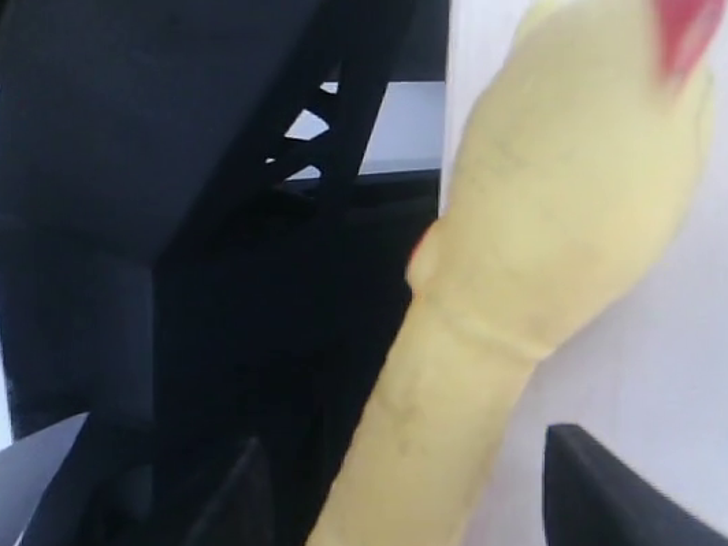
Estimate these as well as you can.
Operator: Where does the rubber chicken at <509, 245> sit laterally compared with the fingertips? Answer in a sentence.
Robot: I'd say 0.017 m to the right.
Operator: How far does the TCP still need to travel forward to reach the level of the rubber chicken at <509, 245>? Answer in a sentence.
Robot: That'd be 0.005 m.
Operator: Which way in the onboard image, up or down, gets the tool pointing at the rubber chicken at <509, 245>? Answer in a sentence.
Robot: I'd say up.
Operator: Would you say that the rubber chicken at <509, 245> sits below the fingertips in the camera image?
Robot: No.
